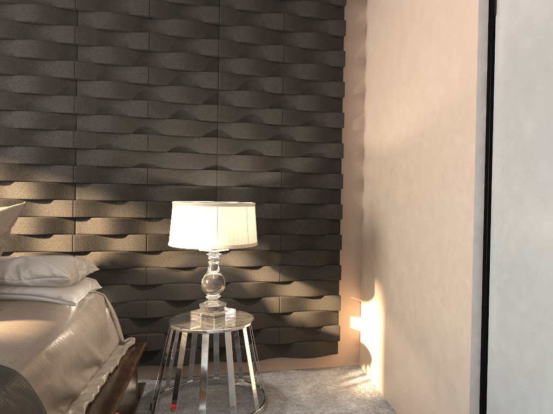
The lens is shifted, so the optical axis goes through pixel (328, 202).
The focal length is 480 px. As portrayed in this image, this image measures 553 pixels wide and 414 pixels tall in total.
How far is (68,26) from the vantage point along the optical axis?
2.70 meters

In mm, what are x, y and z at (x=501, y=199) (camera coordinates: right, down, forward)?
(617, -11, 1692)

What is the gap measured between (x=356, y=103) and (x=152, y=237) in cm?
156

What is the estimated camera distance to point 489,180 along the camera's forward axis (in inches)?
69.2

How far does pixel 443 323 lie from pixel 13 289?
6.58 feet

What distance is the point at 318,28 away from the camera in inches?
121

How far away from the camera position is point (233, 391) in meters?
2.35

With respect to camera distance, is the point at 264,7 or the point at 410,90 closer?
the point at 410,90

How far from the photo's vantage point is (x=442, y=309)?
2.02 meters

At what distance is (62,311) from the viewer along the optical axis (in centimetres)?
221

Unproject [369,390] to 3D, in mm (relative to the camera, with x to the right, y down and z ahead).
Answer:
(238, 1117, 2814)

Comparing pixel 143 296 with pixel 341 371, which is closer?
pixel 143 296

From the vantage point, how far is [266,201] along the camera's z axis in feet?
9.84

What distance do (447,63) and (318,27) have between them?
1324 mm

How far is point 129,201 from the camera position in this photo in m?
2.81

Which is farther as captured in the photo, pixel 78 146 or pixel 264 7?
pixel 264 7

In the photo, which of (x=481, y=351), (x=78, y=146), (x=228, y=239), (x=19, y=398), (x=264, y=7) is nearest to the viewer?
(x=19, y=398)

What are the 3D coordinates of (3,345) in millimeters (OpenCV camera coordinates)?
(-1159, 512, 1691)

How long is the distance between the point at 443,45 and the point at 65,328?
203 cm

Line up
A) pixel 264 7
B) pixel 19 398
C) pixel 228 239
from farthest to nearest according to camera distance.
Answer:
pixel 264 7
pixel 228 239
pixel 19 398

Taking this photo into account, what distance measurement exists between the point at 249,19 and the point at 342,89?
0.72 m

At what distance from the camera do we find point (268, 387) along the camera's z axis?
9.29 feet

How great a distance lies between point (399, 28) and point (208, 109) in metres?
1.22
